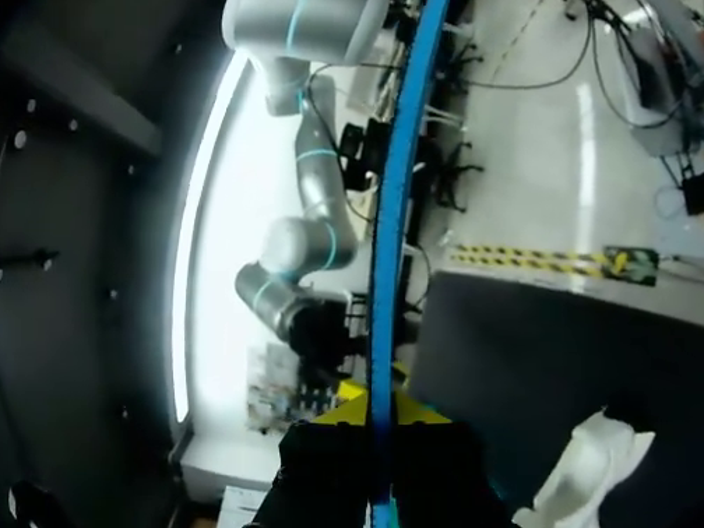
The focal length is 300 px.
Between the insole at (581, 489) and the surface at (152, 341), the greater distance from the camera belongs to the surface at (152, 341).
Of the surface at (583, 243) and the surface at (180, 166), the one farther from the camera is the surface at (180, 166).
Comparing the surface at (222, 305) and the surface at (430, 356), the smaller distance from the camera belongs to the surface at (430, 356).
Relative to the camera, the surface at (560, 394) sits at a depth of 337 millimeters.
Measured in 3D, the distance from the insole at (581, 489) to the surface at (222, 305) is 3340 millimeters.
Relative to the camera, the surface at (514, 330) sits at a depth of 492 millimeters.
